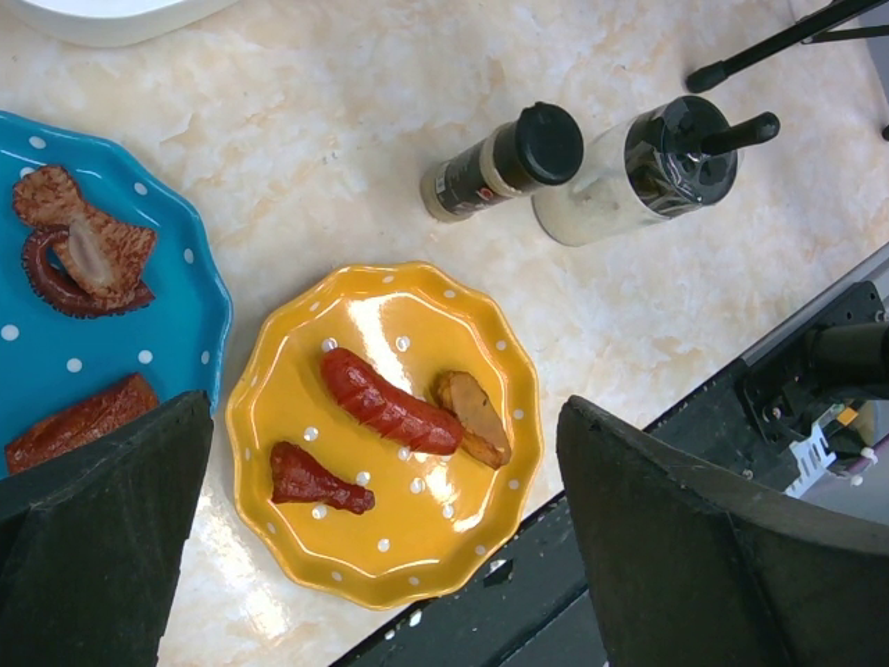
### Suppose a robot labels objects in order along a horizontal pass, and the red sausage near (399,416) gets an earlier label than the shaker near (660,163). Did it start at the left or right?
Left.

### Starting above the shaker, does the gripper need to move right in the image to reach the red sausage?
No.

